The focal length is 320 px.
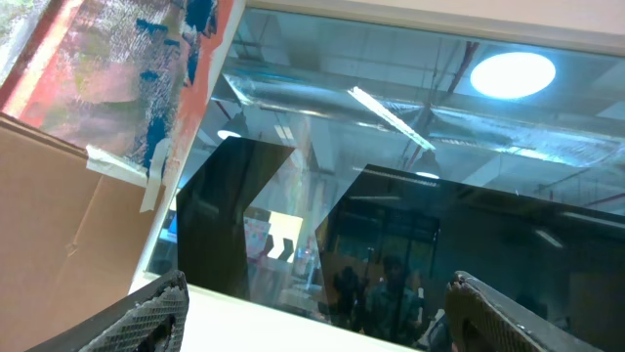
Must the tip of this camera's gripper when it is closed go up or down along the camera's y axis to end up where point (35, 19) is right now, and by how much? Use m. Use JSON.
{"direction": "up", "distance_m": 0.276}

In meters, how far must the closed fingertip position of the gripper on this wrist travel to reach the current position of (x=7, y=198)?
0.61

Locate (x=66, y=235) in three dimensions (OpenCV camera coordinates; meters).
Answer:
(-0.467, 0.110, 0.590)

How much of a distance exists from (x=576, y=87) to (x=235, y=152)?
100.6 centimetres

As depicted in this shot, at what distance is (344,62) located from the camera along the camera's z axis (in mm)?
983

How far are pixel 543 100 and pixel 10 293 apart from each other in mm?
1285

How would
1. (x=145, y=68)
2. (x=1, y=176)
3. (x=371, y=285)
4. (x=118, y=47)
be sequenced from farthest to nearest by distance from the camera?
(x=371, y=285), (x=145, y=68), (x=118, y=47), (x=1, y=176)

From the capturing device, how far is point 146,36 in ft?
2.27

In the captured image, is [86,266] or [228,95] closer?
[86,266]

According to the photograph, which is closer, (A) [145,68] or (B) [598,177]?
(A) [145,68]

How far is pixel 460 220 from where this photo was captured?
2.680ft

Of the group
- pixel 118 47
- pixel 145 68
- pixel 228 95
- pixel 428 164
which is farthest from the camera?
pixel 228 95

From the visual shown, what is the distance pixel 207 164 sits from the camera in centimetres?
91.6

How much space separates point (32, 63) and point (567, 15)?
1272 millimetres

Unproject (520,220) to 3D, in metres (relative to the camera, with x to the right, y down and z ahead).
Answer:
(0.528, 0.112, 0.805)

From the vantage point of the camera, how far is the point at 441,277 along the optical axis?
785 mm

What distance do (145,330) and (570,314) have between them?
3.176 ft

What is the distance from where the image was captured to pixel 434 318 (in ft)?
2.51

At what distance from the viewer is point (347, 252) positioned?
818 mm

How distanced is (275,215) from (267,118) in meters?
0.29

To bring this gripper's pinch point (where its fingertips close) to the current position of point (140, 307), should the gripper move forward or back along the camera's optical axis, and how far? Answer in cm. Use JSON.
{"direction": "back", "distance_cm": 2.0}

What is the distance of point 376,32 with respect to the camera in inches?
39.71

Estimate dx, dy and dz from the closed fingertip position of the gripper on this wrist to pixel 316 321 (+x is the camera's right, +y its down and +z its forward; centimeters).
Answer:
(0.6, 32.3, 68.5)

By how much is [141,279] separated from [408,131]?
2.708 feet

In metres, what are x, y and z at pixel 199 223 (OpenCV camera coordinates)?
(-0.318, 0.129, 0.874)

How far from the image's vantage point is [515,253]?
2.577 feet

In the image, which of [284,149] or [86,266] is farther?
[284,149]
